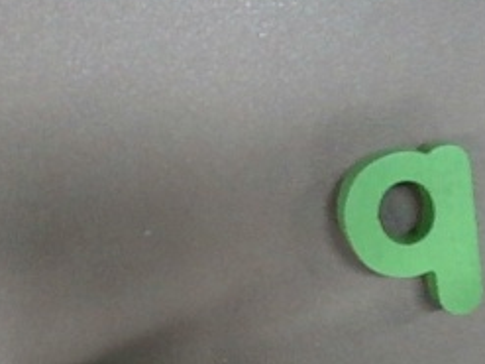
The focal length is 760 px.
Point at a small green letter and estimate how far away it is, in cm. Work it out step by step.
Location: (436, 250)
Edges: (348, 240), (475, 226)
Size in pixels = √((475 − 348)² + (240 − 226)²) = 128 px
Physical size ≈ 2.4 cm
Depth = focal length × physical size ÷ size in pixels = 760 × 2.4 ÷ 128 = 14.2 cm
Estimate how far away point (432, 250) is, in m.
0.140
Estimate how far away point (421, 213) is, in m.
0.146
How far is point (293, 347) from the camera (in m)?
0.151
